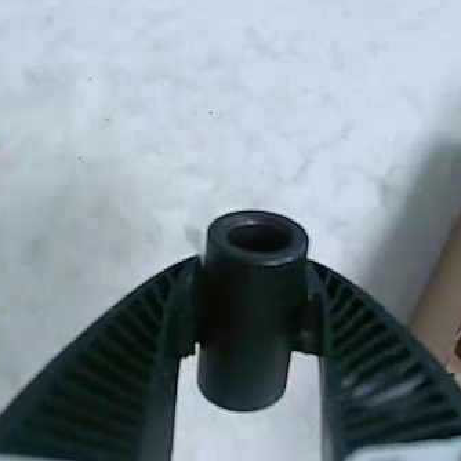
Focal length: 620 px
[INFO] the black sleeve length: 4.2 cm
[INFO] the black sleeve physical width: 2.2 cm
